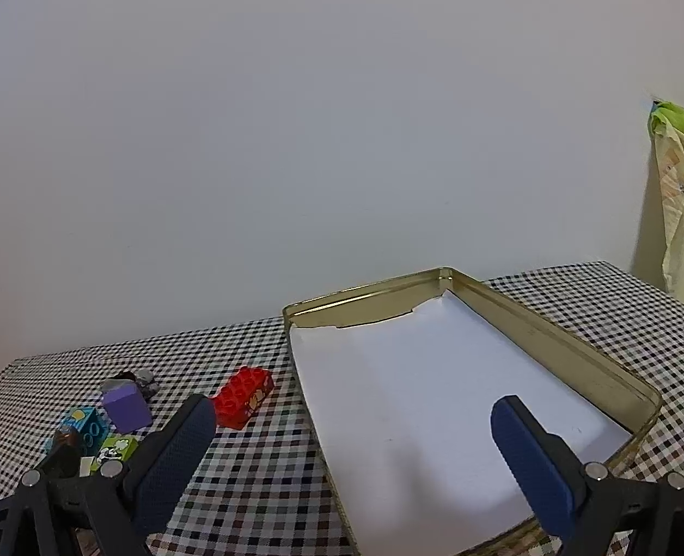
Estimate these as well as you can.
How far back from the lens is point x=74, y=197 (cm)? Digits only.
36.8
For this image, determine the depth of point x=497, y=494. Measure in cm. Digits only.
14.6
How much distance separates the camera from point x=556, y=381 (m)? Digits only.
0.217
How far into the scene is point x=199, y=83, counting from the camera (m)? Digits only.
0.336
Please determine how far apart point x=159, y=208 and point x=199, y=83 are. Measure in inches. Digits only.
6.6
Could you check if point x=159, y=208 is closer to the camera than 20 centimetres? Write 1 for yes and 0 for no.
0
